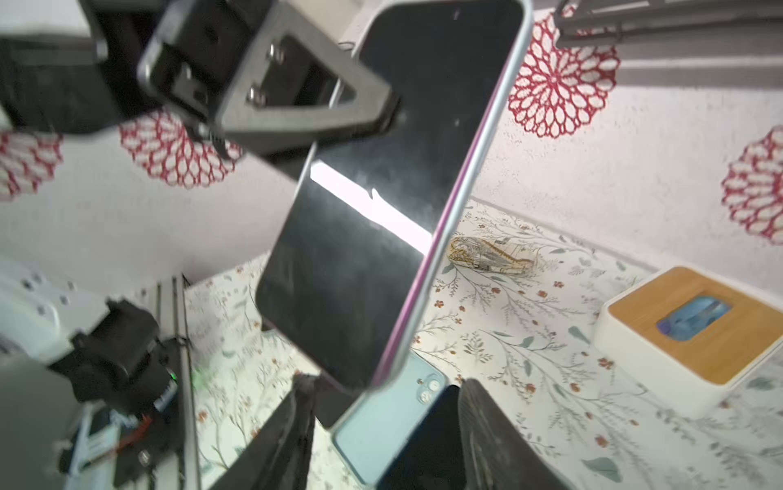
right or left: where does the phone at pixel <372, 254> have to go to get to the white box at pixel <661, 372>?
right
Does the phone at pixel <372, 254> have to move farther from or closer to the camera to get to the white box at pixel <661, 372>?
farther
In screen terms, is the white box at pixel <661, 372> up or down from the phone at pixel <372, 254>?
down
